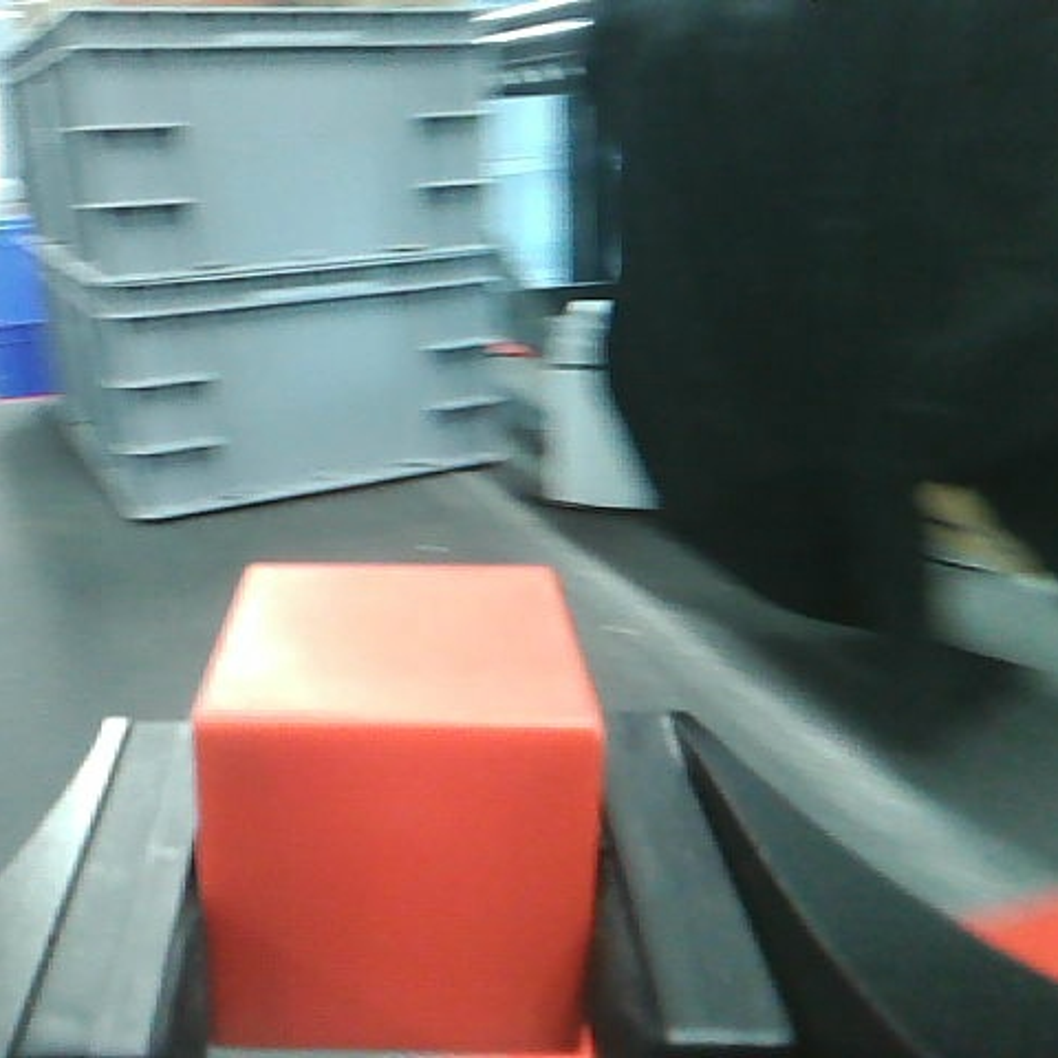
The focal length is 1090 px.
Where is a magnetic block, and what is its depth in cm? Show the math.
Location: (397, 796)
Opposite edges: (197, 807), (602, 807)
Size in pixels = 602 - 197 = 405 px
Physical size: about 3.2 cm
Distance = focal length * physical size / size in pixels = 1090 * 3.2 / 405 = 8.6 cm
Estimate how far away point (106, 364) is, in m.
0.992
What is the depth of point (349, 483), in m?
1.079
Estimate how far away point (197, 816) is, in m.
0.088
